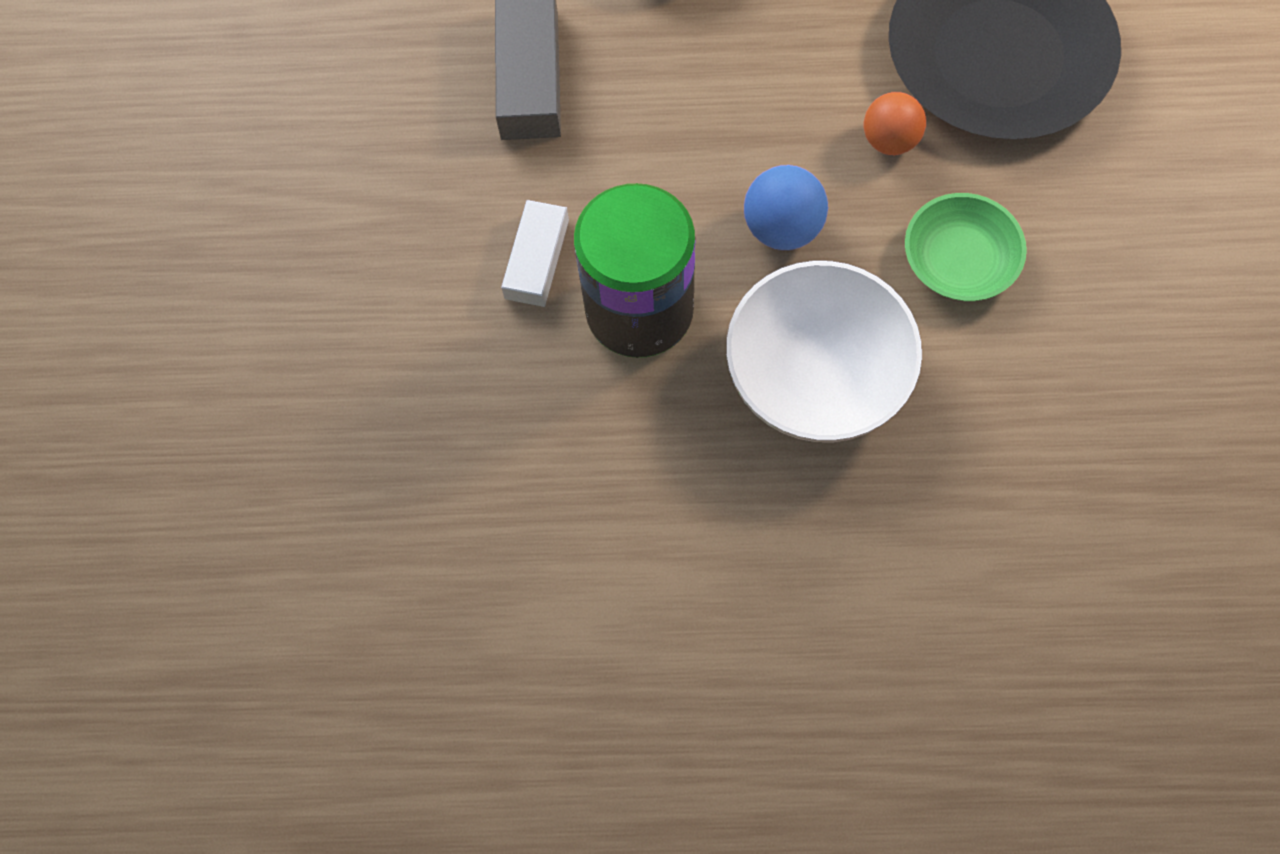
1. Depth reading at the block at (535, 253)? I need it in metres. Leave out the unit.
0.901
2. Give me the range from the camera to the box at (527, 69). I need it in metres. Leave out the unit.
0.938
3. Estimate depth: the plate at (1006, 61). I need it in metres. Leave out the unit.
0.960
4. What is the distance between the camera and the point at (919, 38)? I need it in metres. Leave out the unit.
0.962
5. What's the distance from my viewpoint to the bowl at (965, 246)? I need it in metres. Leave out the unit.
0.910
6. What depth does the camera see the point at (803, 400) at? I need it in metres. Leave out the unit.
0.875
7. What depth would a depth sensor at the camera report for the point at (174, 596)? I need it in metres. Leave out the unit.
0.847
